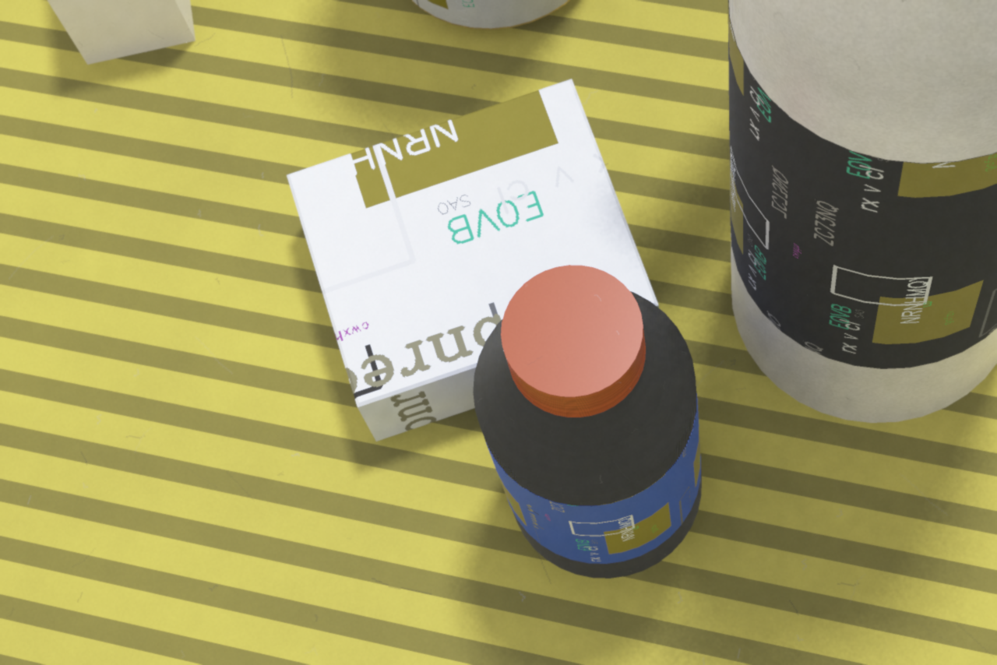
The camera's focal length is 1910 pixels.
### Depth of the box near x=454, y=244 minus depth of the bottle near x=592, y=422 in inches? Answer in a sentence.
The box near x=454, y=244 is farther from the camera than the bottle near x=592, y=422 by 3.6 in.

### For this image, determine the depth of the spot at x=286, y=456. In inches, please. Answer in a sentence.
In this image, the depth of the spot at x=286, y=456 is roughly 20.3 in.

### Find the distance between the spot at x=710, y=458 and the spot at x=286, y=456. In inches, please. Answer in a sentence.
The estimated distance from the spot at x=286, y=456 to the spot at x=710, y=458 is 4.5 in.

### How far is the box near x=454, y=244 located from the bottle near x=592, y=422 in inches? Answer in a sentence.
A string stretched from the box near x=454, y=244 to the bottle near x=592, y=422 would measure 4.2 in.

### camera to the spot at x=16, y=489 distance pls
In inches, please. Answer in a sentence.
The estimated depth of the spot at x=16, y=489 from the camera is 20.5 in.

